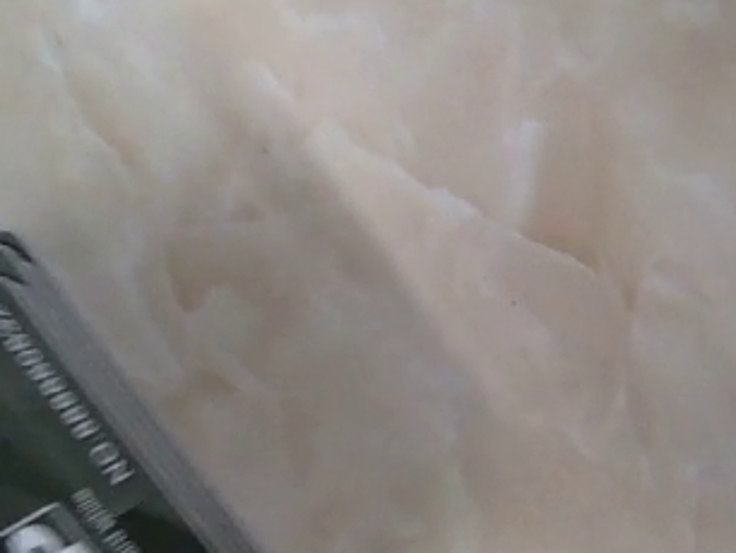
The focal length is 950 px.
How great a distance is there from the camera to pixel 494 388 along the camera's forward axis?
0.205 metres

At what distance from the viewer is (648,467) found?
0.212m

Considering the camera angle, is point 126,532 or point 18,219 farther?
point 18,219

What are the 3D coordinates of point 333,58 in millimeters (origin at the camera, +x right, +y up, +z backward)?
(-7, 45, -201)

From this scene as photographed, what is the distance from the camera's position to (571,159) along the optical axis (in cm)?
21.2

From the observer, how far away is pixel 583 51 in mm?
214

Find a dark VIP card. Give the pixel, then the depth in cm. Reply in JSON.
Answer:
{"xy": [34, 486], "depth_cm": 13.0}

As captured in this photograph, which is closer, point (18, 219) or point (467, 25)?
point (18, 219)

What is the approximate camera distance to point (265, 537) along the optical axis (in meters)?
0.192

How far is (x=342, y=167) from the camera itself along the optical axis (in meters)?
0.200

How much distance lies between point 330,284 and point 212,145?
36mm

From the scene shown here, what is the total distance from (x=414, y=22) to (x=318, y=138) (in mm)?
33

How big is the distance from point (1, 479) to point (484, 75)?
129 millimetres

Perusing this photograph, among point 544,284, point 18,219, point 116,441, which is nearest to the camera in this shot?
point 116,441

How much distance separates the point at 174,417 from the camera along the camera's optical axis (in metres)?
0.190

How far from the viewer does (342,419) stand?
0.197 metres

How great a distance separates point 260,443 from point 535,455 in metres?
0.060

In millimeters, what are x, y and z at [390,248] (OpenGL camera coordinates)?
(5, 6, -202)
